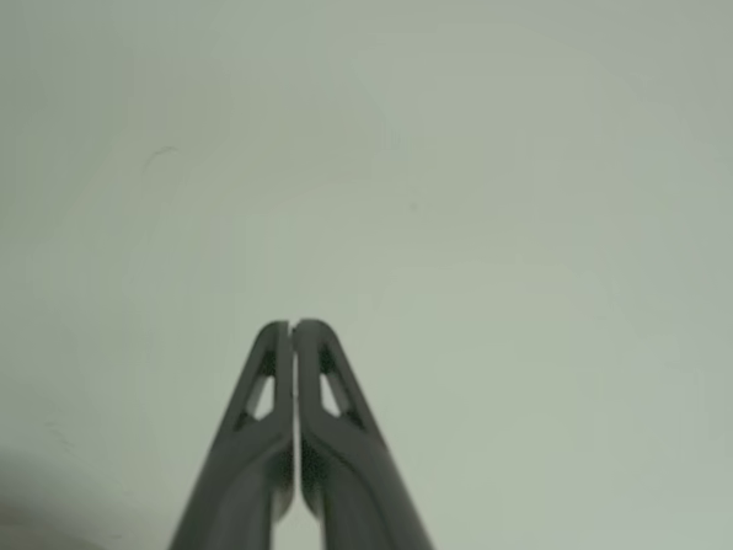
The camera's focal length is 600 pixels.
Q1. Which is nearest the camera out of point (x=100, y=516) and point (x=388, y=183)?
A. point (x=100, y=516)
B. point (x=388, y=183)
A1. B

Q2. Can you tell how far point (x=84, y=347) is from the camera?
A. 0.161 meters
B. 0.081 meters
C. 0.321 meters
D. 0.639 meters
A2. D

Q3. Nearer to camera: point (x=299, y=49), or point (x=41, y=485)?
A. point (x=41, y=485)
B. point (x=299, y=49)
A3. B

Q4. Find the distance between point (x=720, y=117) and the camera.
A. 0.592 meters
B. 0.271 meters
A4. A

Q5. What's the depth to point (x=605, y=131)?
A. 0.290 meters
B. 0.588 meters
A5. B

Q6. Find the real distance, not the image one, between point (x=605, y=131) and point (x=720, y=117).
A. 0.216 meters
B. 0.048 meters
C. 0.457 meters
D. 0.102 meters
A6. D

Q7. What's the straight distance from point (x=84, y=347) over to point (x=41, y=485)?
A. 0.156 meters
B. 0.103 meters
C. 0.238 meters
A7. C

